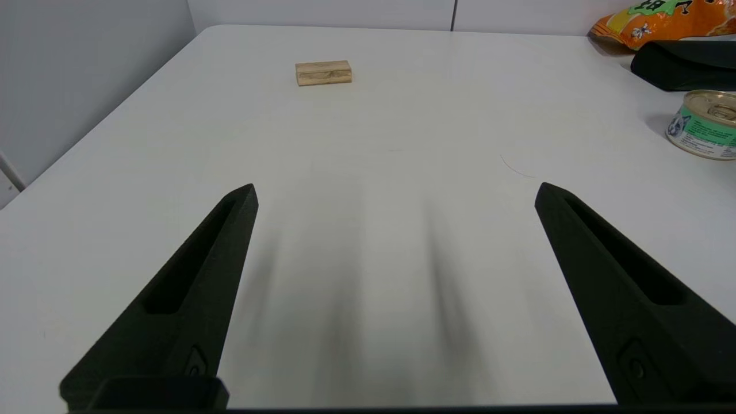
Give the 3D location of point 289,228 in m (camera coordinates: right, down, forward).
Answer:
(-0.056, 0.011, 0.248)

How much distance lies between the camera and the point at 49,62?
300 millimetres

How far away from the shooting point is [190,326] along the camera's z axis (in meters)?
0.07

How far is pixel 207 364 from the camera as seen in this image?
8.0 cm

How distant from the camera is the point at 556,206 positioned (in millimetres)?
112

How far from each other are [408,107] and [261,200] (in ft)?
0.62

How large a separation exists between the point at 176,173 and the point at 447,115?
25.3 centimetres

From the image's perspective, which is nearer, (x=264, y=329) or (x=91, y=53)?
(x=264, y=329)

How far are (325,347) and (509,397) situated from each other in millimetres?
90

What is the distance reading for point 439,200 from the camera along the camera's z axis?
273 millimetres

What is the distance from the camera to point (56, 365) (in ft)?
0.58

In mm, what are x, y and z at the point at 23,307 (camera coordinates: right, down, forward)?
(-190, 52, 200)

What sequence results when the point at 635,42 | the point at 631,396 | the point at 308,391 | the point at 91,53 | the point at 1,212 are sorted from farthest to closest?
the point at 635,42, the point at 91,53, the point at 1,212, the point at 308,391, the point at 631,396

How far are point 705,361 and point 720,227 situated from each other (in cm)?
26.8

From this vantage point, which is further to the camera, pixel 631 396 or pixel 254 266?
pixel 254 266

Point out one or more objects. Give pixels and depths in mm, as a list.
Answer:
- wooden block [322,73]: 413 mm

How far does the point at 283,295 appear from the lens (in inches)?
8.20

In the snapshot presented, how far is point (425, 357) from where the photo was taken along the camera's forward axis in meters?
0.18
